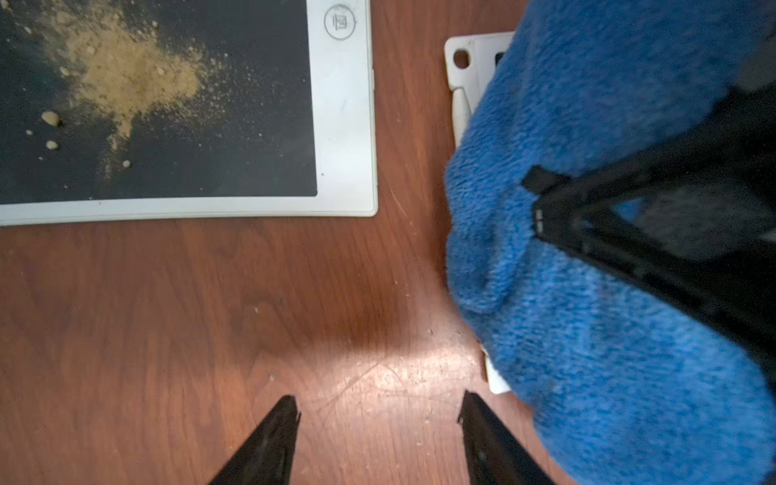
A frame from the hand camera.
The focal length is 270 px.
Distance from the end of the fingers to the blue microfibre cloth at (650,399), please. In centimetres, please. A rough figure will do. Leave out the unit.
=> 8
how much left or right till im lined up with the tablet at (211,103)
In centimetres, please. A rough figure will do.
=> left by 8
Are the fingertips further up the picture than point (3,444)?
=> yes
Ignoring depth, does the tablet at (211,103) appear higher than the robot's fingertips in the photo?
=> yes
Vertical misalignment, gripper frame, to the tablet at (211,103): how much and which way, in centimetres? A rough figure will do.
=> up by 9
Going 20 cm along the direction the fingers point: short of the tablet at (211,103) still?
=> no
